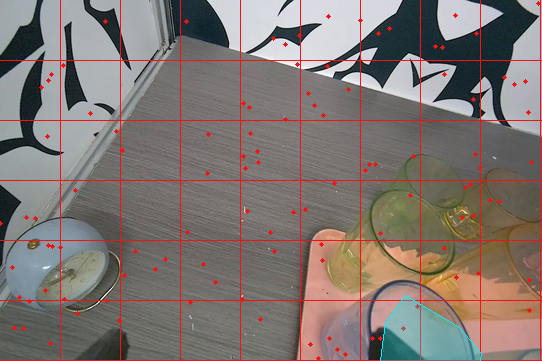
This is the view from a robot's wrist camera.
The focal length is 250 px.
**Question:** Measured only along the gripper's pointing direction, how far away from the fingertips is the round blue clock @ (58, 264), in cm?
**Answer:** 13 cm.

